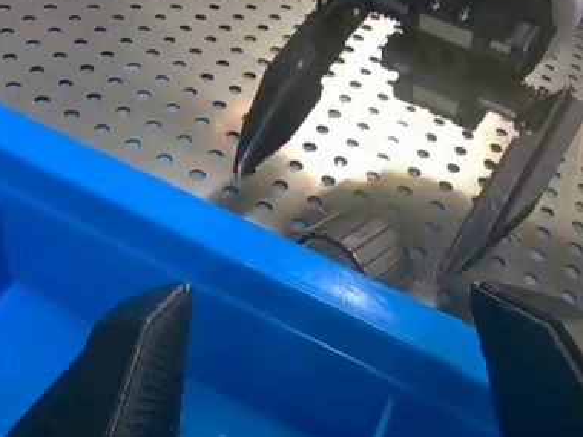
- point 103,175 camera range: 14.1cm
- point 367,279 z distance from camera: 13.4cm
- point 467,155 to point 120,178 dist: 20.5cm
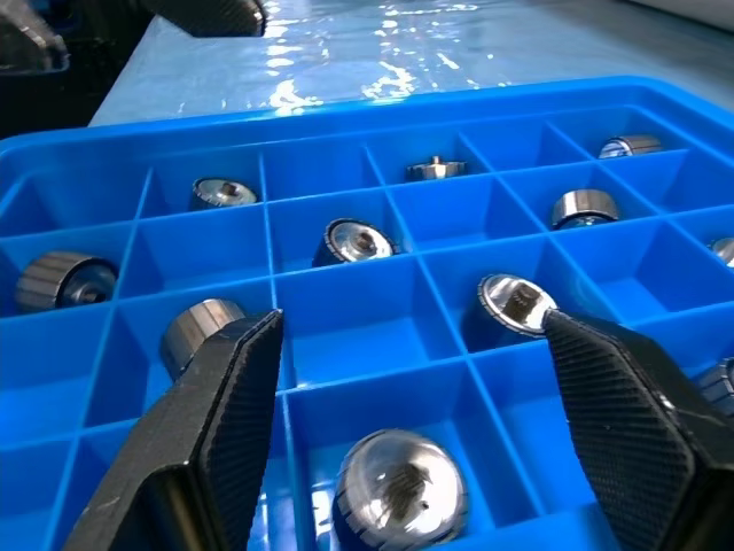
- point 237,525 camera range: 6.8cm
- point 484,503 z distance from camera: 13.4cm
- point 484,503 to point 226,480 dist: 9.7cm
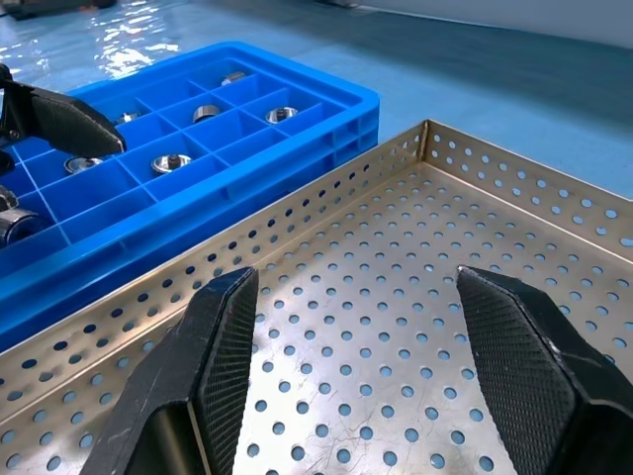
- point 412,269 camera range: 25.9cm
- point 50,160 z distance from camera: 30.7cm
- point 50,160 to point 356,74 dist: 35.9cm
